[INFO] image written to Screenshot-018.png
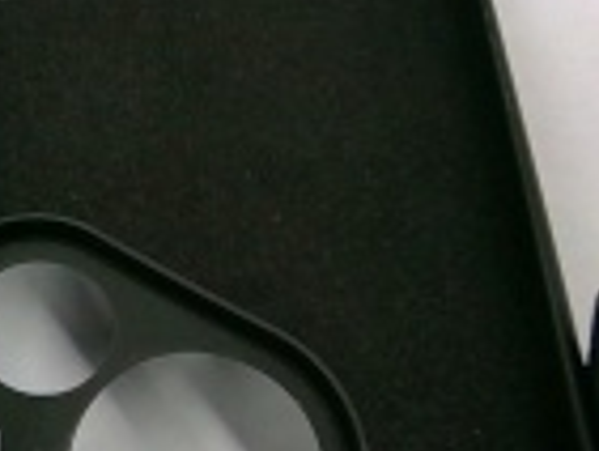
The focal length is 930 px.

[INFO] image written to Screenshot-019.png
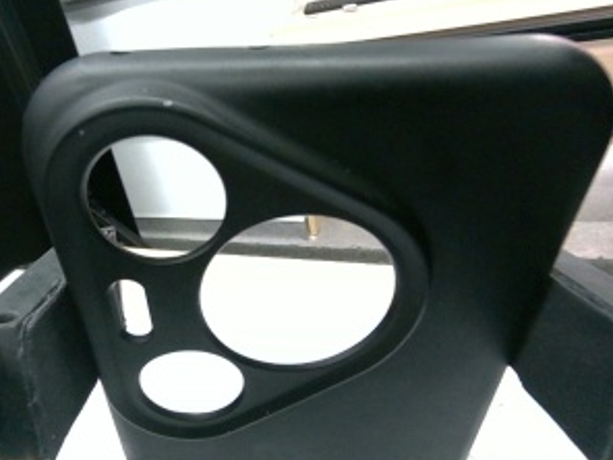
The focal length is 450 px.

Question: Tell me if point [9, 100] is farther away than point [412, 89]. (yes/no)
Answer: Yes

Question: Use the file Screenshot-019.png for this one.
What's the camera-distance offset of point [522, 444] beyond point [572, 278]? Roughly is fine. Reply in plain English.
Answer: Point [522, 444] sits deeper in the scene than point [572, 278], by 22 centimeters.

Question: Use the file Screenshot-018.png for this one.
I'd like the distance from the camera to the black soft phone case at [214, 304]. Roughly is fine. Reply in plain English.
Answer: Seen from the camera, the black soft phone case at [214, 304] lies at a depth of 9 centimeters.

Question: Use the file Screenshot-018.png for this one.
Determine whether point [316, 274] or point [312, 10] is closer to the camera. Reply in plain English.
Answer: Of the two, point [316, 274] and point [312, 10], the one nearest the camera is point [316, 274].

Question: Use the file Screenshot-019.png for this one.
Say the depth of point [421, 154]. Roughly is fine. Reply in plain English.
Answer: Point [421, 154] appears at a camera distance of 6 centimeters.

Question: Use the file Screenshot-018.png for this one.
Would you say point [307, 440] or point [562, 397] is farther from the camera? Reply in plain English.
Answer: Out of point [307, 440] and point [562, 397], the one further from the camera is point [307, 440].

